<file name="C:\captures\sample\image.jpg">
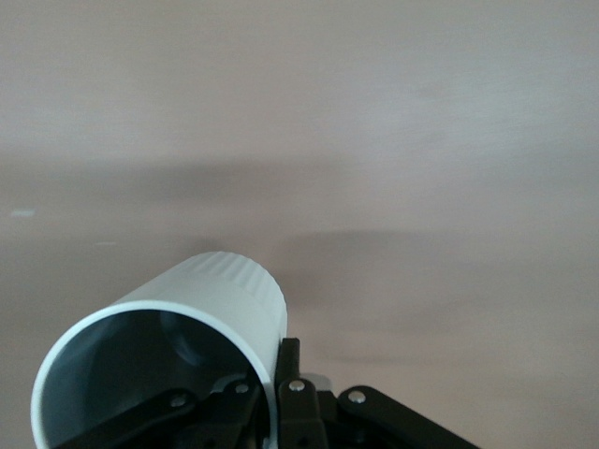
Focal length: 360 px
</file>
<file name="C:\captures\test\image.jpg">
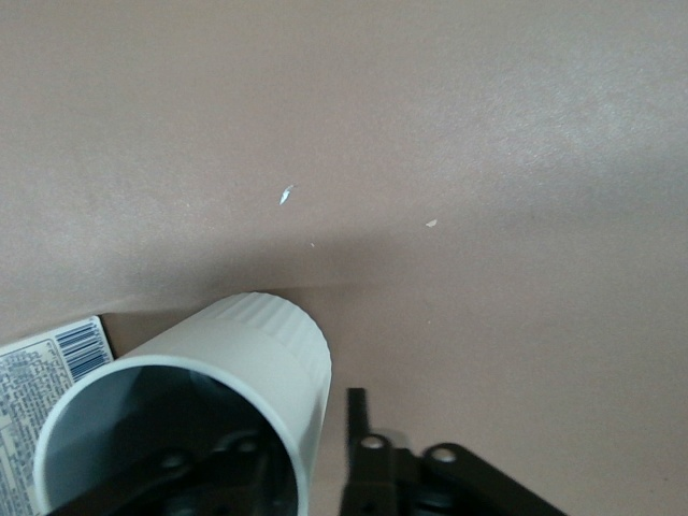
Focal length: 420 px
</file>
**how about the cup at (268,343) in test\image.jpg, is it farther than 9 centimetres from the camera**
Yes.

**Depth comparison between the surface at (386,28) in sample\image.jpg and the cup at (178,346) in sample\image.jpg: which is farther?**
The surface at (386,28) in sample\image.jpg.

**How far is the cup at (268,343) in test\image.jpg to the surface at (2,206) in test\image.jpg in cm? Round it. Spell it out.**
Sixteen centimetres.

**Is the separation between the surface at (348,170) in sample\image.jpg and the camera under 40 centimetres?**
Yes.

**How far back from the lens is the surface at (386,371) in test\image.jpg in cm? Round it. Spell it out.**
Twenty centimetres.

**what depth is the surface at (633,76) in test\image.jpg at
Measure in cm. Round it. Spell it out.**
Seventeen centimetres.

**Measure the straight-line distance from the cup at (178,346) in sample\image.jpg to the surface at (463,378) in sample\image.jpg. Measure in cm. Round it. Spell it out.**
Twenty-three centimetres.

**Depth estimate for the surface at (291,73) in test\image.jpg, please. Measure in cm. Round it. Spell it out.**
Eighteen centimetres.

